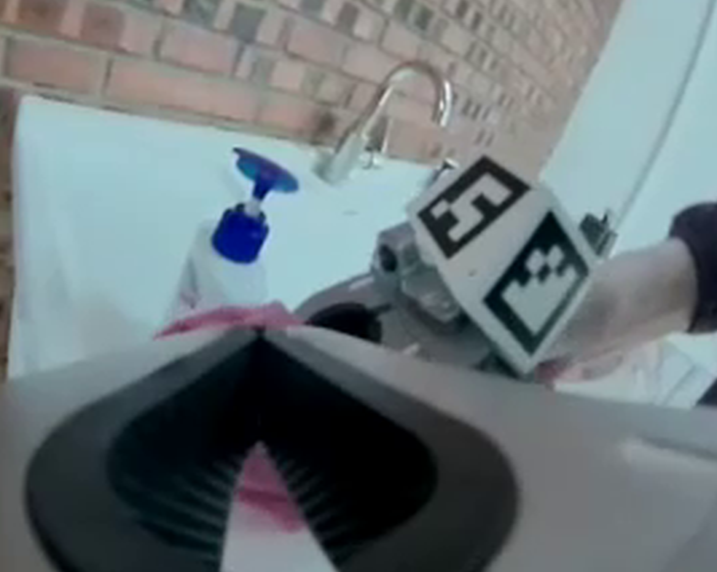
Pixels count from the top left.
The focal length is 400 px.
### The surface at (240, 299) closer than the surface at (122, 44)?
Yes.

### The surface at (140, 323) or the surface at (385, 165): which one is nearer the camera?
The surface at (140, 323).

### Find the depth of the surface at (559, 60).
About 1.207 meters.

### From the camera, how far is the surface at (573, 194)?
About 1.685 meters.

### Tell me the distance between the camera and the surface at (200, 103).
About 0.486 meters.

### How far is the surface at (385, 165) away from the surface at (559, 60)?
About 0.846 meters.

